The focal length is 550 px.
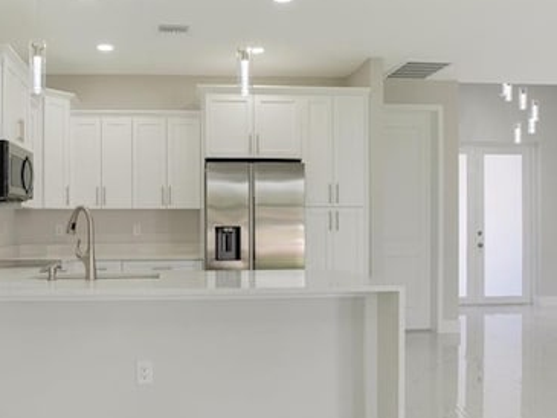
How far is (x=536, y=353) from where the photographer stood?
17.5 feet

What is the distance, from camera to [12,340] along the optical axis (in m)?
2.50

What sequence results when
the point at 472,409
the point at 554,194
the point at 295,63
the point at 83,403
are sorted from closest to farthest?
the point at 83,403, the point at 472,409, the point at 295,63, the point at 554,194

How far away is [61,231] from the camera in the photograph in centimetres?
521

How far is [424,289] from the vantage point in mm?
5966

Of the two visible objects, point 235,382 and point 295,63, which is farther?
point 295,63

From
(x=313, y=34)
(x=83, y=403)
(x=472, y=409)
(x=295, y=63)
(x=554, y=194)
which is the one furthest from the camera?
(x=554, y=194)

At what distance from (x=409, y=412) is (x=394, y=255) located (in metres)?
2.53

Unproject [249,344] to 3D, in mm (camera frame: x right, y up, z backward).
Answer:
(-152, -677, -2725)

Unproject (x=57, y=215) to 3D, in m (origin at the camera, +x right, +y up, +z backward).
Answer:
(-2.22, -0.07, -5.23)

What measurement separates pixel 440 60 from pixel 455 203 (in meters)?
1.50

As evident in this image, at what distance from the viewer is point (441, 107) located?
597 cm

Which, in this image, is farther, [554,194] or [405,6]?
[554,194]

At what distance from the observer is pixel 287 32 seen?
4337 millimetres

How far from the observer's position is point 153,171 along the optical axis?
5.10 meters

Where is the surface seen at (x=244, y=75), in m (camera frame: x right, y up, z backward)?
(-0.17, 0.64, -2.62)

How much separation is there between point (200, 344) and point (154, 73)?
3505mm

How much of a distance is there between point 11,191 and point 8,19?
137 cm

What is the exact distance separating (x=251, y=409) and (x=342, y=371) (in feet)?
1.65

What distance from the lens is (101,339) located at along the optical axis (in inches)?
102

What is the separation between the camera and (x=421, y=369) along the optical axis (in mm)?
4529

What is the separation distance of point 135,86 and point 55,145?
43.0 inches

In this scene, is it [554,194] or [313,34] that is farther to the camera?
[554,194]
